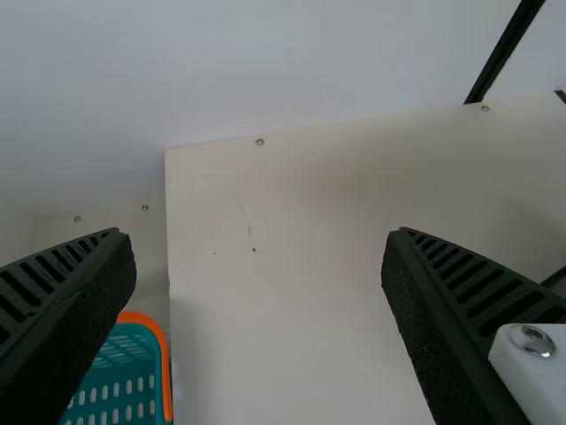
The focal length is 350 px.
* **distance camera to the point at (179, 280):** 49.5 cm
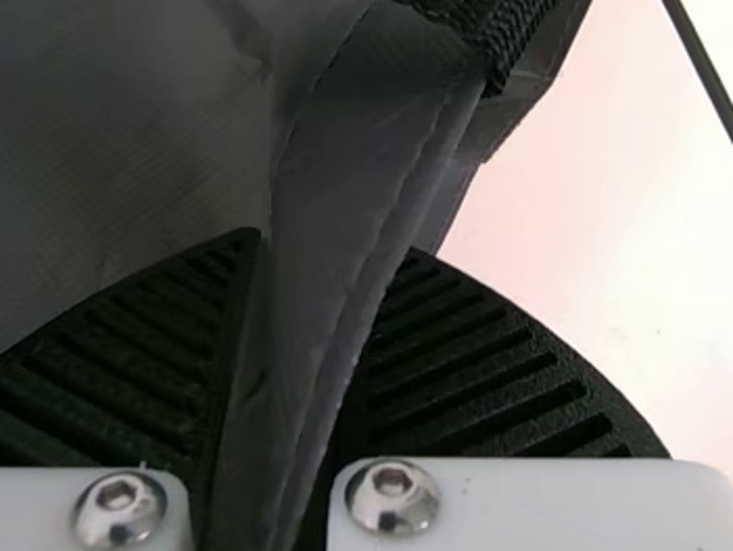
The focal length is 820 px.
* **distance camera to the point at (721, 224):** 49.4 cm
